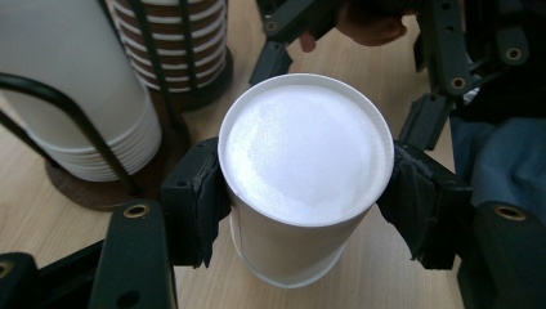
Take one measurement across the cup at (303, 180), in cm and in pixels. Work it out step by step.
True size ≈ 4.6 cm
Edge pixels: (221, 127), (360, 218)
Size in pixels = √((360 − 221)² + (218 − 127)²) = 166 px
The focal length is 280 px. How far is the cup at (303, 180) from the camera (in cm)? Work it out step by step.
Distance from the camera = focal length × true size ÷ size in pixels = 280 × 4.6 ÷ 166 = 7.8 cm
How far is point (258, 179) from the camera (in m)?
0.075
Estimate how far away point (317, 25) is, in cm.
16.0
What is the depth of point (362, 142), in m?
0.082
